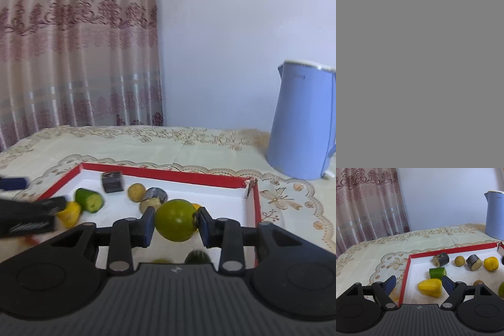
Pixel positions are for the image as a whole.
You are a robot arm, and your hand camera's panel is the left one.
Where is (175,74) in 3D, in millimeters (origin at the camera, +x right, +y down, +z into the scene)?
(43, -622, 1179)

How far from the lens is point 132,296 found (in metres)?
0.044

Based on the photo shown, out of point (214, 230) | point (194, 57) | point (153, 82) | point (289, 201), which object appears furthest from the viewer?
point (153, 82)

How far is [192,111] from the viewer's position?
4.016ft

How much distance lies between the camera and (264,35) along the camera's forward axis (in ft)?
2.362

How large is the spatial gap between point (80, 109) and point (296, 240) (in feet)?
3.744

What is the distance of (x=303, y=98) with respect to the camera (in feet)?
0.895

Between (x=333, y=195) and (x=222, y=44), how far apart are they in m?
0.986

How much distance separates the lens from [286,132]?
32.4cm

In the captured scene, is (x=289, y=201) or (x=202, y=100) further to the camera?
(x=202, y=100)

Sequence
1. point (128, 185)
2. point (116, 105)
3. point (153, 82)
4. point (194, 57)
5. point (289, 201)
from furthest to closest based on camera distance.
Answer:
point (153, 82) → point (116, 105) → point (194, 57) → point (128, 185) → point (289, 201)

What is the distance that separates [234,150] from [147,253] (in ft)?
1.077

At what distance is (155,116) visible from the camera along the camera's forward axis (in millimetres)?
1400

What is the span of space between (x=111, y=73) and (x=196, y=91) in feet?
1.768

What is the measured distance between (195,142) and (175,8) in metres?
1.062

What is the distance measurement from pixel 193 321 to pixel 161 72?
139.7 cm

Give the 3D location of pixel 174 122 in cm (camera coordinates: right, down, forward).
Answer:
(4.6, -32.6, 135.5)

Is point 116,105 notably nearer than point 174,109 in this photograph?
Yes

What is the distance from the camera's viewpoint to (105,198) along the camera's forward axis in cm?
30.8

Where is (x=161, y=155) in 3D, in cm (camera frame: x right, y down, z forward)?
(-1.5, -3.0, 44.5)

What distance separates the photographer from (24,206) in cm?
14.1

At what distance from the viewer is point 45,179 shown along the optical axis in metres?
0.376

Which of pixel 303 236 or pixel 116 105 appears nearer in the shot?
pixel 303 236
